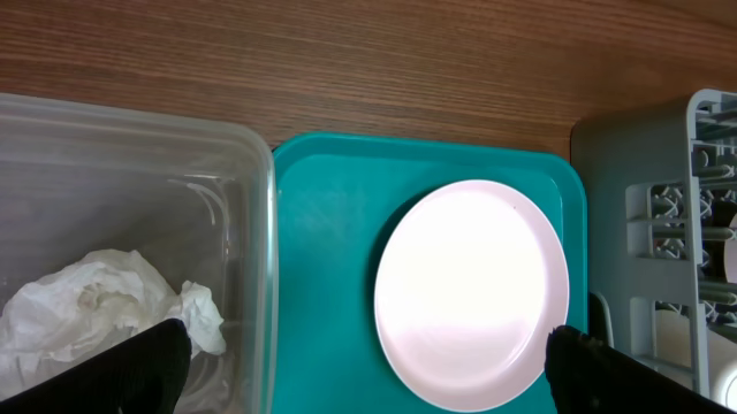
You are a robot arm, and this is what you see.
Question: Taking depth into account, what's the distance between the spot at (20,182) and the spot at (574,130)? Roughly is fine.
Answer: Approximately 45 cm

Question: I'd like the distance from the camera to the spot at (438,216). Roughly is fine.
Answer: Approximately 32 cm

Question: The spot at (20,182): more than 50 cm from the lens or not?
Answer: Nope

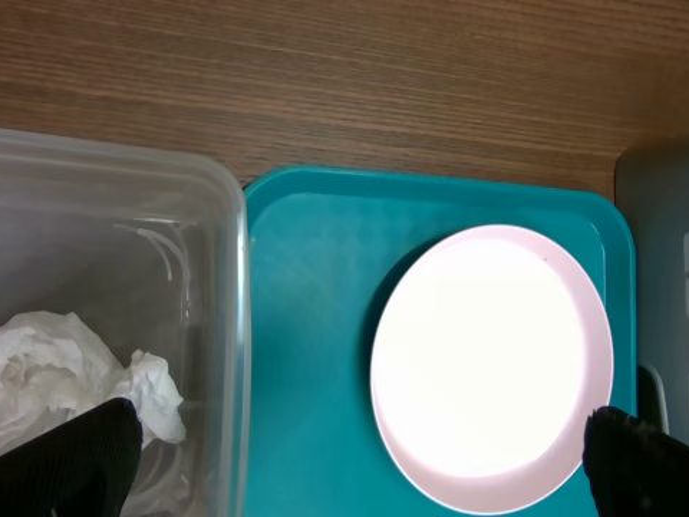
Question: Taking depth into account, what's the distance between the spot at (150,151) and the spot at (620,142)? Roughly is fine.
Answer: Approximately 36 cm

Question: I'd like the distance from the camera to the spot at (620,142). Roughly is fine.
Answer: Approximately 37 cm

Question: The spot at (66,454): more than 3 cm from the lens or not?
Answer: Yep

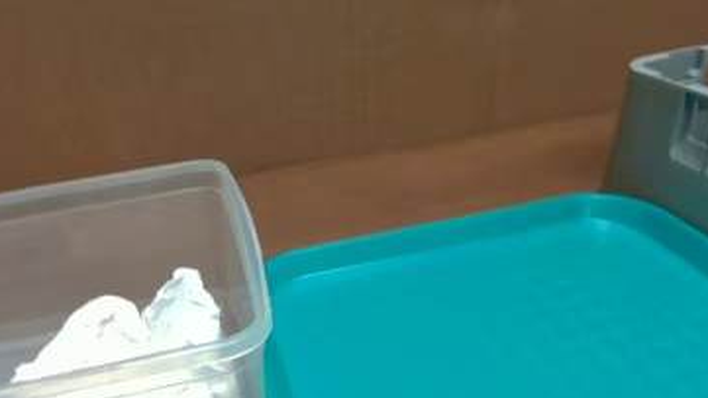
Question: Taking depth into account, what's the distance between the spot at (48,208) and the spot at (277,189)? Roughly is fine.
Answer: Approximately 26 cm

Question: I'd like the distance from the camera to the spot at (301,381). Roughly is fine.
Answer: Approximately 35 cm

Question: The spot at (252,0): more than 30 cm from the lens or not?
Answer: Yep

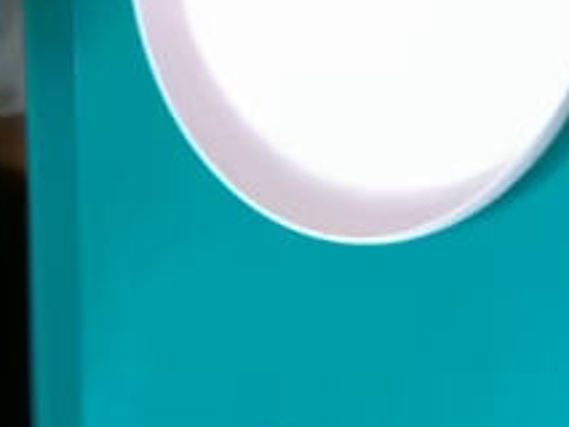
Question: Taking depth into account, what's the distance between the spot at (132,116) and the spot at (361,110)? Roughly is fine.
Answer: Approximately 13 cm

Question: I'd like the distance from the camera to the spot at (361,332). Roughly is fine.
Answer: Approximately 31 cm

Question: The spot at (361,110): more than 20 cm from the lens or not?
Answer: Yep

